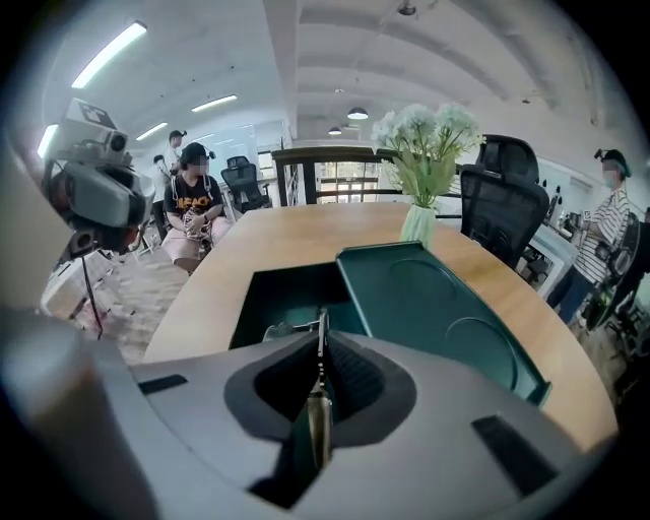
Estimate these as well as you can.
the depth at the pale green vase at (418, 222)? In m, please. Roughly is fine. -> 0.22m
Give me the depth of the point at (206, 298). In m, please. Roughly is fine. -> 0.24m
what depth is the point at (196, 195) at
In m, please. Roughly is fine. -> 1.06m
is the camera less than 0.3m away from the point at (363, 268) -> yes
